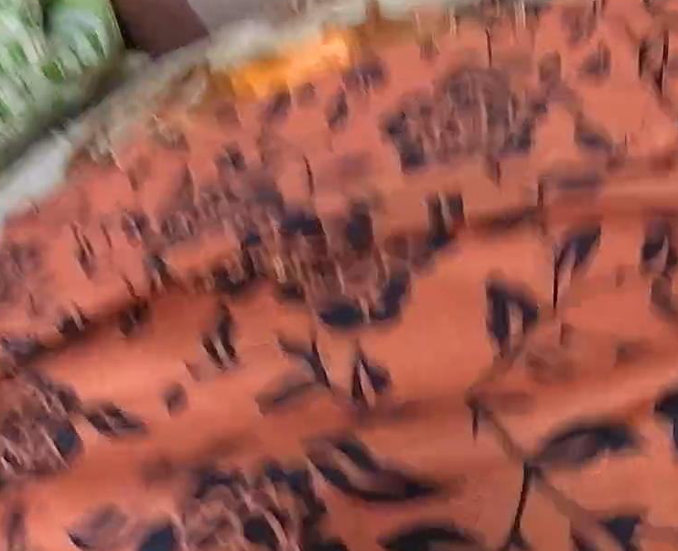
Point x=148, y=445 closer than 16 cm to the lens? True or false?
false

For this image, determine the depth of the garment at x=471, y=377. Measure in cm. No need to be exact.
about 18 cm

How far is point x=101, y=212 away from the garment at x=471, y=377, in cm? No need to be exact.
about 25 cm

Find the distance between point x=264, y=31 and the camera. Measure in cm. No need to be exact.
about 47 cm

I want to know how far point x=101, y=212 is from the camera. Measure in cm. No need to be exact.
about 33 cm

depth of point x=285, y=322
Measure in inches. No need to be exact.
about 9 in

